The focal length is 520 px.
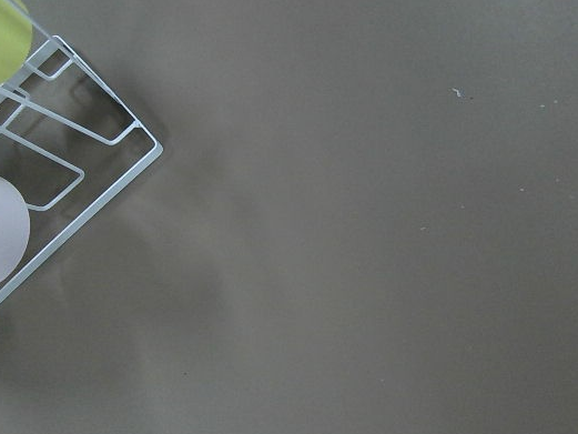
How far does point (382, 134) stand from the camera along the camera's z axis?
0.39 m

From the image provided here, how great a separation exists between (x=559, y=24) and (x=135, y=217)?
0.35 metres

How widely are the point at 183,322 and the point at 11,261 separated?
0.13m

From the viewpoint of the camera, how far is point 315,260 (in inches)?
14.84

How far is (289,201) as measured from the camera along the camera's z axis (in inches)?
15.18

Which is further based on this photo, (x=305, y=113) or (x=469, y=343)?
(x=305, y=113)

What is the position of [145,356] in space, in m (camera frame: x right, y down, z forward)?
(-0.105, 0.103, 0.375)

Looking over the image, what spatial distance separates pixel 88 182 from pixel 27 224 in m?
0.10

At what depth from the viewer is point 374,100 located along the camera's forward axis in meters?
0.39

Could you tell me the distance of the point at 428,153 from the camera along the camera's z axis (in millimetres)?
383

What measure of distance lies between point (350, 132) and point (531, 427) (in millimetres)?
238

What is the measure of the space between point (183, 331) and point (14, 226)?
13.8 cm

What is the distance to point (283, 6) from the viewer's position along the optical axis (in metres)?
0.41

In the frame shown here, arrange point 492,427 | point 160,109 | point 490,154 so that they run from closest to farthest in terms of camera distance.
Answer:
point 492,427 → point 490,154 → point 160,109

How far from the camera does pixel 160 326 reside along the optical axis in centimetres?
37.8

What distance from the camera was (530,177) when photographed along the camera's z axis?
1.228 ft

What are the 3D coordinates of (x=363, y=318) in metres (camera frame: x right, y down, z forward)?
(0.053, 0.072, 0.367)

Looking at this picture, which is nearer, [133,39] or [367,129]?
[367,129]

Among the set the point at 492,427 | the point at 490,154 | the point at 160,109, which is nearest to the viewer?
the point at 492,427

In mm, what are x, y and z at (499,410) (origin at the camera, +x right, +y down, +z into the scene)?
(142, 130, 351)

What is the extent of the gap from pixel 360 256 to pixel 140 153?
18.6cm

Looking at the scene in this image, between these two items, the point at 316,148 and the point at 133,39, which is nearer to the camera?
the point at 316,148

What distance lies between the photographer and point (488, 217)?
37.2 cm
